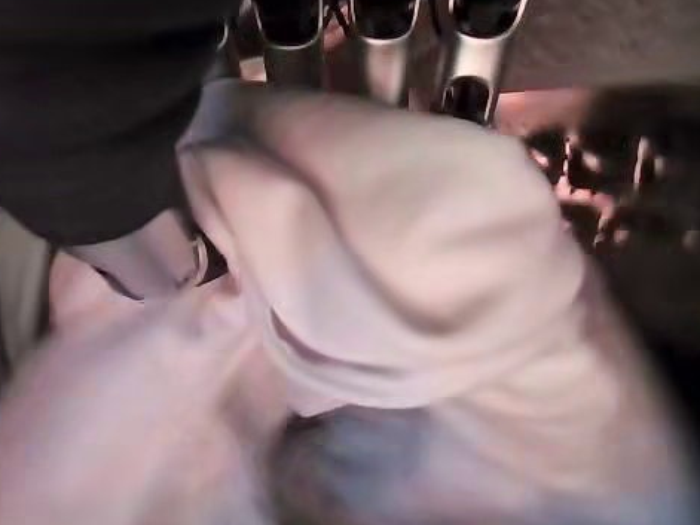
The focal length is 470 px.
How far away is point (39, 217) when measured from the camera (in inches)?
2.65

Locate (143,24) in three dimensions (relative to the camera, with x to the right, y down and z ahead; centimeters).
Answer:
(-2.2, -2.5, 4.8)

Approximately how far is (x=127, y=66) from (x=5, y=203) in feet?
0.098

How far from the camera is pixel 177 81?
0.187 feet

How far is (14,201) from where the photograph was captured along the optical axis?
0.206ft

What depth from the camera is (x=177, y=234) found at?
0.087 metres

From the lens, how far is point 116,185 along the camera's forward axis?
6.7 centimetres

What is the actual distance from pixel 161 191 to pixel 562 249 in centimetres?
7.9

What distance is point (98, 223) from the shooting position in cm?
7.3

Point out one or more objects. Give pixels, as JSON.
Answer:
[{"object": "white cloth", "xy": [379, 231]}]

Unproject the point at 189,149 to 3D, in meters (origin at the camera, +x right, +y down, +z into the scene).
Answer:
(-0.034, -0.024, 0.096)

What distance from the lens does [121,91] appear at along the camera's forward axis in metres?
0.053

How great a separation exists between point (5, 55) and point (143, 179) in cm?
2.7

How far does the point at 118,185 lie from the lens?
0.067 m
